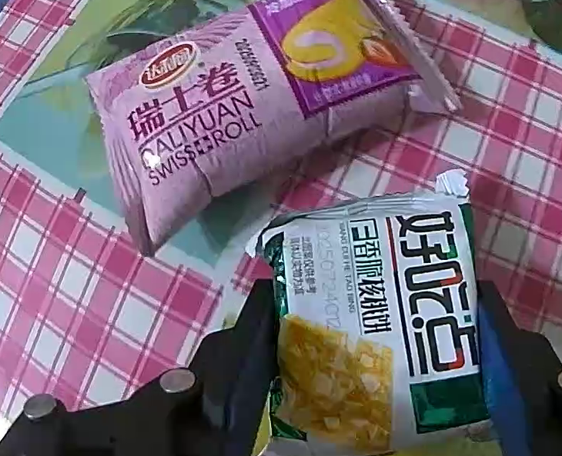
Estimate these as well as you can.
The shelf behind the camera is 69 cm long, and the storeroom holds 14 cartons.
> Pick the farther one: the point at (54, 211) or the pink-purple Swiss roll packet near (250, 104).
The point at (54, 211)
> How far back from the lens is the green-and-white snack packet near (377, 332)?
4.1 inches
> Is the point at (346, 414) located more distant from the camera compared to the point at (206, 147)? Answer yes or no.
No
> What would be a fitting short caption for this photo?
Gripper and two packaged snacks on a tablecloth
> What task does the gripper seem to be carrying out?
It seems to be picking up or placing a packaged snack on a table.
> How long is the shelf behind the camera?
69 cm
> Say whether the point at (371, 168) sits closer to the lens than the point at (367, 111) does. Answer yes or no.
No
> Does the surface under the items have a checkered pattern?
Yes, it does.
